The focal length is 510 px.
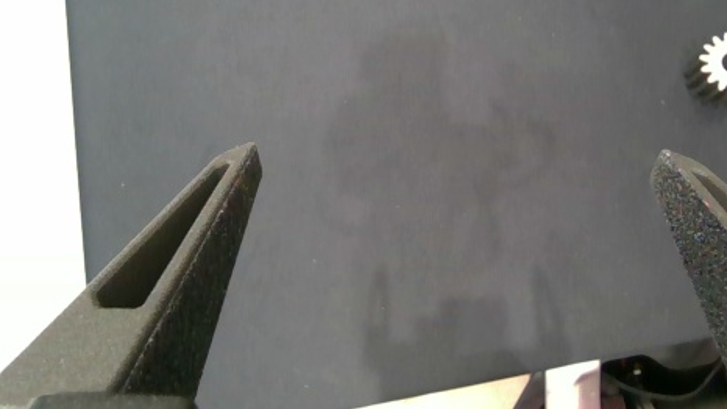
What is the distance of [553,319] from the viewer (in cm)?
33.3

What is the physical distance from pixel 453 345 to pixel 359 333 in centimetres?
6.5

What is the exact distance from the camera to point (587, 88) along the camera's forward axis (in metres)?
0.346

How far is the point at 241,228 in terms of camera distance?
0.118m

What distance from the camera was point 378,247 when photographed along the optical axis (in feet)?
1.182

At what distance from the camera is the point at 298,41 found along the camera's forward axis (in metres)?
0.389

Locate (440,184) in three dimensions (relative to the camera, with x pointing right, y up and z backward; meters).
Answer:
(0.056, 0.014, -0.357)

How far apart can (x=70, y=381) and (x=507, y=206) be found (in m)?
0.311

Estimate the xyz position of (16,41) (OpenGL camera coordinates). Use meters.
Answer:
(-0.280, 0.133, -0.431)

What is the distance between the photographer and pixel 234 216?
111 mm

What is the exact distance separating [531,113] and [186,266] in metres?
0.312

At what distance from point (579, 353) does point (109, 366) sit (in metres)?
0.320

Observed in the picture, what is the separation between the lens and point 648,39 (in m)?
0.342

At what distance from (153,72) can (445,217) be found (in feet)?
0.829

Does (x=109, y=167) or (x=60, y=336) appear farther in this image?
(x=109, y=167)

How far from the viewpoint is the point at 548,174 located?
344 mm

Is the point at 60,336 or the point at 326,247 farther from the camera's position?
the point at 326,247

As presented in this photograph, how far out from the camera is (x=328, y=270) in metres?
0.364

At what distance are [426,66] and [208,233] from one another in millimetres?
303

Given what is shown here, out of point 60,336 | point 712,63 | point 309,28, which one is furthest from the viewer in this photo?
point 309,28

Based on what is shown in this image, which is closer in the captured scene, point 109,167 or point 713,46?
point 713,46

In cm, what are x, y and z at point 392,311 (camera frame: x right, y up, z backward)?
(2.1, -7.3, -35.3)

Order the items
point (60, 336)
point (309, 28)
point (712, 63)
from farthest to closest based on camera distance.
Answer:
point (309, 28)
point (712, 63)
point (60, 336)
